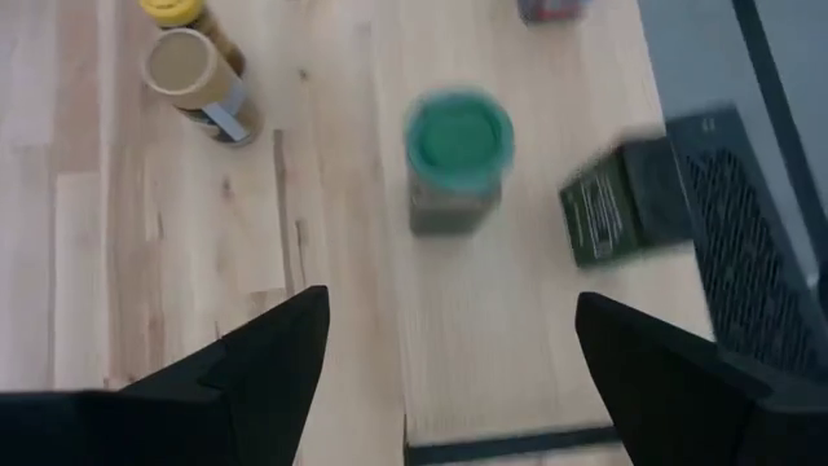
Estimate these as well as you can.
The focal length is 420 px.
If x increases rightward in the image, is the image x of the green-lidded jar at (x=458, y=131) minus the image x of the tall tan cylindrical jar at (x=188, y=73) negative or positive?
positive

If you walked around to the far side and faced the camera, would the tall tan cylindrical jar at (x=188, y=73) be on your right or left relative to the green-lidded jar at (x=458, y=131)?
right

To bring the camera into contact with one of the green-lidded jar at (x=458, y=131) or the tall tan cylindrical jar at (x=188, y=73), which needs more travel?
the tall tan cylindrical jar

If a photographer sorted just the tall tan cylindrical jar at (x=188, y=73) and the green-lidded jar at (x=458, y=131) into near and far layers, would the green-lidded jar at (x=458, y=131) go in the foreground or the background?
the foreground

